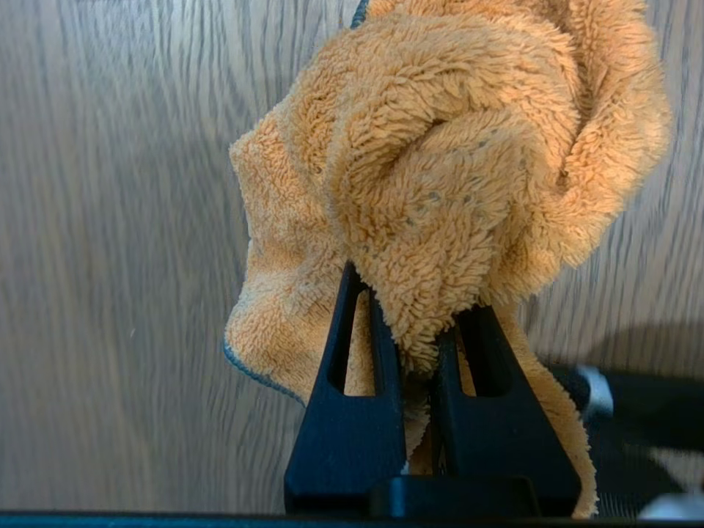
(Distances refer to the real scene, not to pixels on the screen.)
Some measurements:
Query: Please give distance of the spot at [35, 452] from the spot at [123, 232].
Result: 17.4 centimetres
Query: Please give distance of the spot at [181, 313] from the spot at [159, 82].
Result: 12.9 centimetres
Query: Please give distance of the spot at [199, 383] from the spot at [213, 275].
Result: 7.1 centimetres
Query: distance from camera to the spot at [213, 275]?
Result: 27.2 centimetres
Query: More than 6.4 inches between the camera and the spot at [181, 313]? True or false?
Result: true
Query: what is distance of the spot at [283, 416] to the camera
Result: 29.0 centimetres
